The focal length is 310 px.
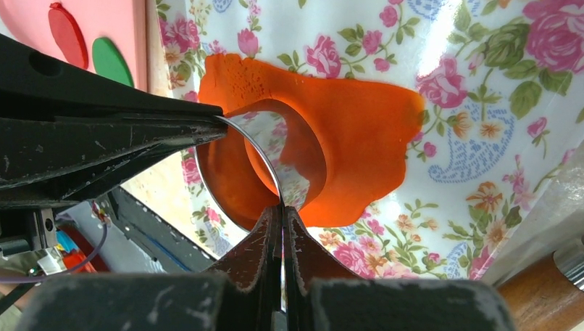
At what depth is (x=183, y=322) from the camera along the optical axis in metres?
0.031

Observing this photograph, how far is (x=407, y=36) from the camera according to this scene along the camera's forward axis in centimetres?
12.2

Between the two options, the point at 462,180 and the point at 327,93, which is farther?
the point at 327,93

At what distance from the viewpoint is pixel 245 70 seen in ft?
0.597

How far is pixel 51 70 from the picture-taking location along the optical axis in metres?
0.101

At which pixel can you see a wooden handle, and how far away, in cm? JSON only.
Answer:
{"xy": [537, 293], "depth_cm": 11.9}

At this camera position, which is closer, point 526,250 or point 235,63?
point 526,250

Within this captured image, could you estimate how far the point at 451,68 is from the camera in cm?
11.8

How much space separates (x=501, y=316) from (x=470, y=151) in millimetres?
109

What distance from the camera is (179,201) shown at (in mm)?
342

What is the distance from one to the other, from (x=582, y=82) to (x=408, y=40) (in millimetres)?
57

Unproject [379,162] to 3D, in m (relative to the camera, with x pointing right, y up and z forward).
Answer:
(0.043, 0.002, 0.154)

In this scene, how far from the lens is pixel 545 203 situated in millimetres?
119

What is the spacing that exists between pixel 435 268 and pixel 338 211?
0.197 ft

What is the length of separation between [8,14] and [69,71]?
0.451 m

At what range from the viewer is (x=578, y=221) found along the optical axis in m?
0.115

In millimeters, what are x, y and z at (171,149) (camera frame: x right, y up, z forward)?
(-60, 8, 154)

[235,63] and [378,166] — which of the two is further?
[235,63]
